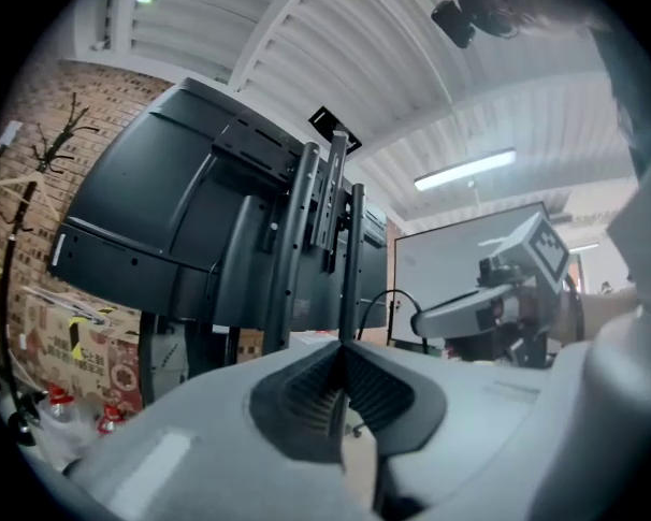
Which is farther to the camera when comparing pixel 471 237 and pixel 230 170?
pixel 471 237

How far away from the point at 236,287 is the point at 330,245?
0.255m

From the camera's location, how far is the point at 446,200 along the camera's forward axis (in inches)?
88.61

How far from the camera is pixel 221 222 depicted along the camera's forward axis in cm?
32.9

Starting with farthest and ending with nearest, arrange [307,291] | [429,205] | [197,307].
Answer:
[429,205]
[307,291]
[197,307]

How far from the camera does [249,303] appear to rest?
0.323m

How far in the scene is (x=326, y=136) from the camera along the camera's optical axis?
25.08 inches

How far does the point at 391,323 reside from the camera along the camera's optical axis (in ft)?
3.835

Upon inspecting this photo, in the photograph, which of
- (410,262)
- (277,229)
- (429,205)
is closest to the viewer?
(277,229)

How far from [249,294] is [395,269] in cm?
122.1

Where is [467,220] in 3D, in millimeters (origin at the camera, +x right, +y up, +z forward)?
(990, 283, 888)

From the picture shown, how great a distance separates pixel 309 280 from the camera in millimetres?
444

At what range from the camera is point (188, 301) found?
0.255m

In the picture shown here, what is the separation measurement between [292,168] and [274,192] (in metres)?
0.083

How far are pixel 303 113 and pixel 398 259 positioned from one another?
1.732m

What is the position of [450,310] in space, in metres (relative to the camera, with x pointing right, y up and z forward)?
(0.112, -0.045, 0.119)

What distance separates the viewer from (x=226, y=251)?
0.322m

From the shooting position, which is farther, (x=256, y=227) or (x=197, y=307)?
(x=256, y=227)

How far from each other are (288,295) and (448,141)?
2255 mm

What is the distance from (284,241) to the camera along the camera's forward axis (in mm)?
312

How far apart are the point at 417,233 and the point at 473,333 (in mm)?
1303

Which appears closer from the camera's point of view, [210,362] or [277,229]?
[277,229]

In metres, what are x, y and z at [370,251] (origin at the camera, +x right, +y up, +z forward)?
(0.205, 0.040, 0.726)
